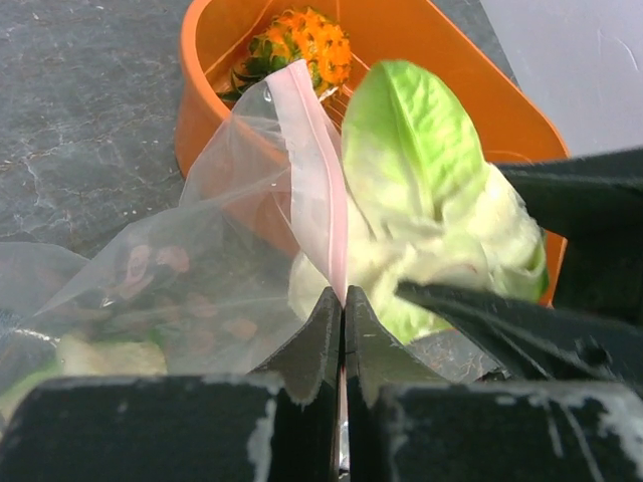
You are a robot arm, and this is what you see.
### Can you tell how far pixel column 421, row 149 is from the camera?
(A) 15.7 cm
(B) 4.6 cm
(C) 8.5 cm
(A) 15.7 cm

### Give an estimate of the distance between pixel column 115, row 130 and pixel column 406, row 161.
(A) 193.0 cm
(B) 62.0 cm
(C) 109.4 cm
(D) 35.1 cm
(D) 35.1 cm

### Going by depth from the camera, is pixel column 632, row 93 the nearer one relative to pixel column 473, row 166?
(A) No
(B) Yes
(A) No

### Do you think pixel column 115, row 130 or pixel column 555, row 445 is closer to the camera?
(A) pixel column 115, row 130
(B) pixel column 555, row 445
(B) pixel column 555, row 445

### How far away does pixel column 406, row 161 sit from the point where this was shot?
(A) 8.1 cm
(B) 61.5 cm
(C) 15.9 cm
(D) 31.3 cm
(C) 15.9 cm

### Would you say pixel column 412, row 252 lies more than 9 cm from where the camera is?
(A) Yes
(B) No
(A) Yes

